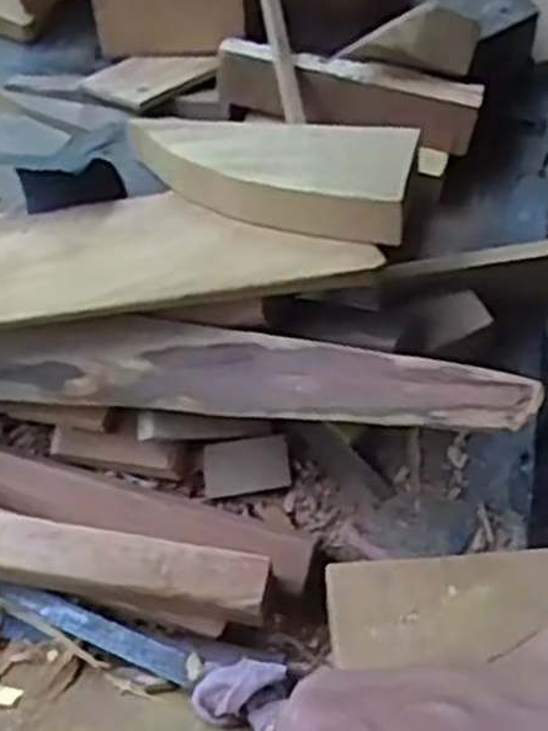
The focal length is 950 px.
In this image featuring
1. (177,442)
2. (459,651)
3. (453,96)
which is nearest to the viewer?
(459,651)

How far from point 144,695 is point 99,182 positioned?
0.404 meters

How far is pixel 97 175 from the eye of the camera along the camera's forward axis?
77.1 cm

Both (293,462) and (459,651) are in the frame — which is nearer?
(459,651)

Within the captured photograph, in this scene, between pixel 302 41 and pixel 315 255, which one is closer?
pixel 315 255

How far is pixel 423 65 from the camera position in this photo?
2.731 ft

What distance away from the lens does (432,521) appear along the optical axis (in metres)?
0.737

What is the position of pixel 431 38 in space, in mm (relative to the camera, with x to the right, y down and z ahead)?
(129, -266, 820)

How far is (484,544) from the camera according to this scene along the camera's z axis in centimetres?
72.9

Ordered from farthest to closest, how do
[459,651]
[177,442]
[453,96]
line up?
1. [453,96]
2. [177,442]
3. [459,651]

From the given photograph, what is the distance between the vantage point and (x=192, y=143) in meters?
0.739

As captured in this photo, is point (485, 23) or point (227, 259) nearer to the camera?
point (227, 259)

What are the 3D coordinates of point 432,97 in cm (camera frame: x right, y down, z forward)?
(13.2, -22.2, 82.8)

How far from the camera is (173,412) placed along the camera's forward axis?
695mm

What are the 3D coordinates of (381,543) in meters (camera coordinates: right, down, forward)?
(0.083, 0.138, 0.727)

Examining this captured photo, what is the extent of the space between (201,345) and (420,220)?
26.4 cm

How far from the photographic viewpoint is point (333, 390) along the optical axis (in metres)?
0.672

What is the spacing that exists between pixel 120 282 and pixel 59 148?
0.207 meters

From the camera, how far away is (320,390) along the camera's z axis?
673 mm

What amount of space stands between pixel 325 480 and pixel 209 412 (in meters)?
0.124

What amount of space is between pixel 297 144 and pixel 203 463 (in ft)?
0.828

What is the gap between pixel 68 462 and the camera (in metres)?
0.744

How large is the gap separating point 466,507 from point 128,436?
0.884 ft
